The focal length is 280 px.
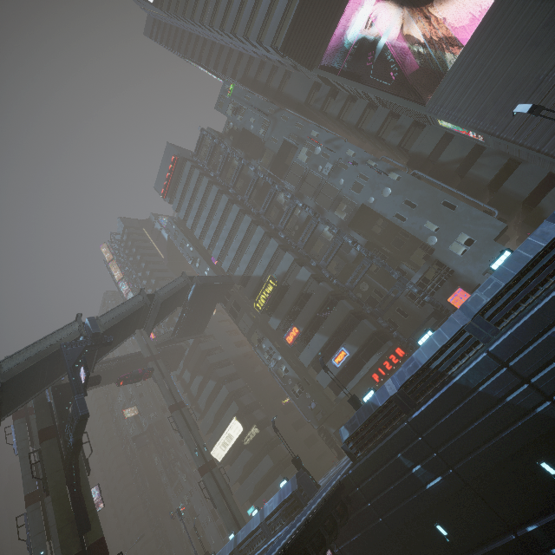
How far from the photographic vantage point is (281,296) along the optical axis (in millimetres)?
34750

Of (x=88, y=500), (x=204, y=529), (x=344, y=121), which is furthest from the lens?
(x=204, y=529)

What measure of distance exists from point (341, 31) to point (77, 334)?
5921cm

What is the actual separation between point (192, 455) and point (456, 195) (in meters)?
45.7

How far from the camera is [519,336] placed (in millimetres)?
12617

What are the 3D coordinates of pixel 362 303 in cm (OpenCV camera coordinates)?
(879, 266, 2886)

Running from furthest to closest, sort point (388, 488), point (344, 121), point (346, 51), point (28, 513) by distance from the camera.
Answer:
1. point (346, 51)
2. point (344, 121)
3. point (28, 513)
4. point (388, 488)

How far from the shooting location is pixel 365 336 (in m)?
27.4

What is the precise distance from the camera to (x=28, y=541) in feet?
78.5

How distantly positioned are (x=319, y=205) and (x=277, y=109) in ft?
51.0

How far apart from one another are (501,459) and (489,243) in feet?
55.5

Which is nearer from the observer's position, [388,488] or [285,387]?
[388,488]

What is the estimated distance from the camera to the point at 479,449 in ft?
45.0

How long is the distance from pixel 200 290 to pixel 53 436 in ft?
67.1

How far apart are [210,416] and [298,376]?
22.6m

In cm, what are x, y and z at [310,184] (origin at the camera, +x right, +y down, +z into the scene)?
(418, -1167, 3475)

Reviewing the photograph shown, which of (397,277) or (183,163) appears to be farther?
(183,163)

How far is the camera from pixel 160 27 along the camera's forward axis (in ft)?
200

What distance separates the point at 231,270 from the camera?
40.7 metres

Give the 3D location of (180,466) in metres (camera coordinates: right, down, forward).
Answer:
(-20.81, 40.59, 59.72)

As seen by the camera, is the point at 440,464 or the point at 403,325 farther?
the point at 403,325

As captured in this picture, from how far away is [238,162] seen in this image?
4041 cm

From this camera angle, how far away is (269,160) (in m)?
39.3
